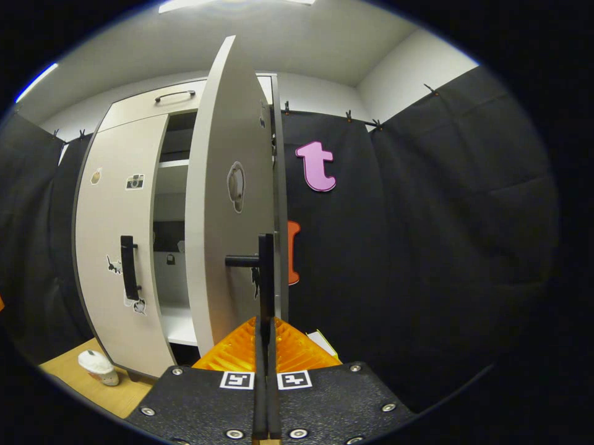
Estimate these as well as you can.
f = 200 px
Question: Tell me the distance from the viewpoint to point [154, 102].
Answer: 0.331 metres

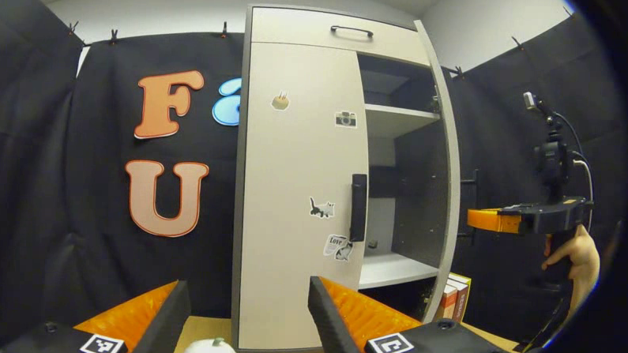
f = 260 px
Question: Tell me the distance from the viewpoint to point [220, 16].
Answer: 1.390 metres

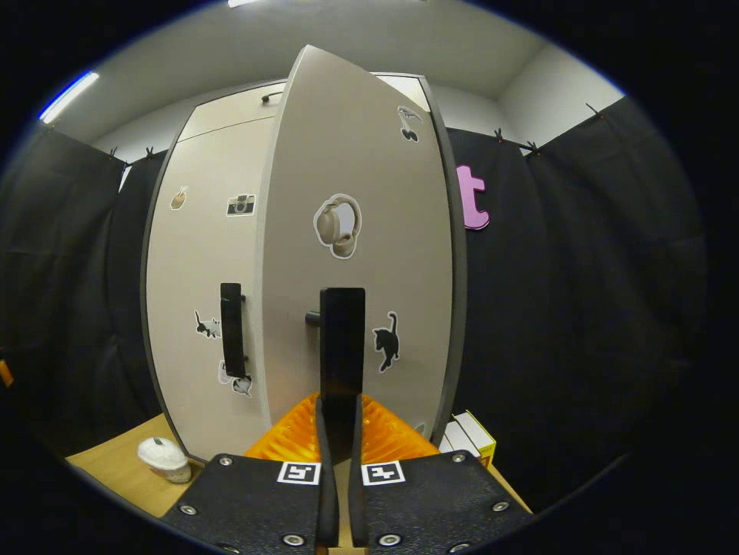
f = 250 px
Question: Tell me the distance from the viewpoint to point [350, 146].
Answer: 0.194 metres

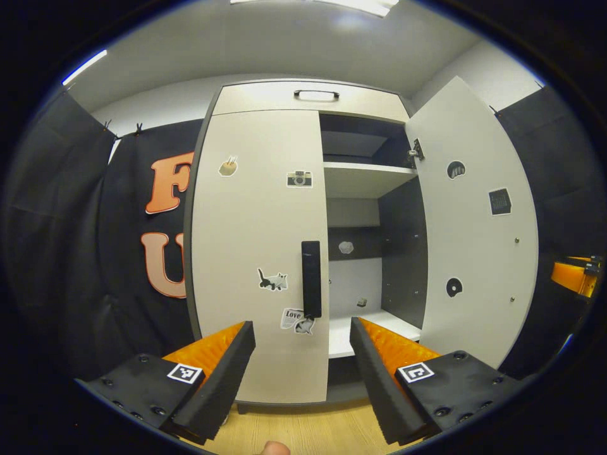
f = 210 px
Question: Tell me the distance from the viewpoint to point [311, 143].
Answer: 0.383 metres

